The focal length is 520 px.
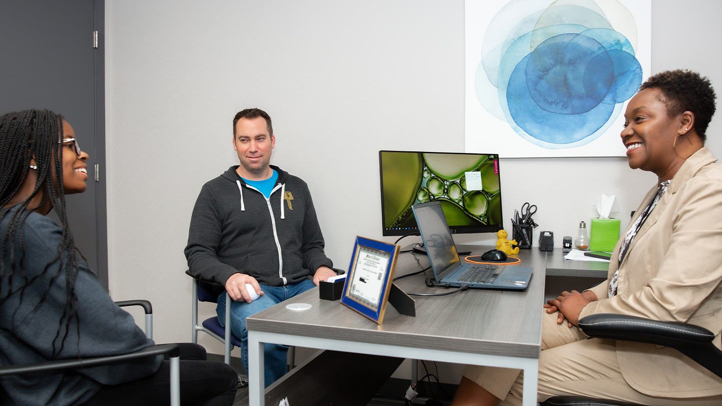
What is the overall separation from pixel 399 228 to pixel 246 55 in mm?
1553

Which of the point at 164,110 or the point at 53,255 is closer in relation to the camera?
the point at 53,255

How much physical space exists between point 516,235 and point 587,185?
426 millimetres

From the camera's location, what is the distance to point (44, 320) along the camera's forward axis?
1.22 metres

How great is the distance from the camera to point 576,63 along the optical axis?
8.17 feet

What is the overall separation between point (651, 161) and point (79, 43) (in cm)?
310

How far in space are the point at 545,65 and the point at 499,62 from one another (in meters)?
0.22

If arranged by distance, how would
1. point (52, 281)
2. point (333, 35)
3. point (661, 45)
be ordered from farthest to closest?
point (333, 35)
point (661, 45)
point (52, 281)

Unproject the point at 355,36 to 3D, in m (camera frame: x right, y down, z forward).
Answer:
(-0.03, -0.90, 2.81)

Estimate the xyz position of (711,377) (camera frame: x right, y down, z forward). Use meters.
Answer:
(0.87, 0.43, 1.28)

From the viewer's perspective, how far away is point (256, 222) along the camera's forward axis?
244 centimetres

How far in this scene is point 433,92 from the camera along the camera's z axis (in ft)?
8.83

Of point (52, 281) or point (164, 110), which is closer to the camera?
point (52, 281)

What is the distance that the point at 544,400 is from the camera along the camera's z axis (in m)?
1.40

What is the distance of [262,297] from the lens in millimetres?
2202

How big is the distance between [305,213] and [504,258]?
104 centimetres

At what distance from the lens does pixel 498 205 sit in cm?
247

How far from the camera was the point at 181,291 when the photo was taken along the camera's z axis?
126 inches

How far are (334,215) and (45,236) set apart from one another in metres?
1.77

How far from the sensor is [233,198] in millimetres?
2426

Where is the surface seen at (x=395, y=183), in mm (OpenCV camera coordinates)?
(137, -80, 2088)

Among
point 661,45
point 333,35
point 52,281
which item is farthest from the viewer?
point 333,35

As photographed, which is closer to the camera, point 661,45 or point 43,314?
point 43,314
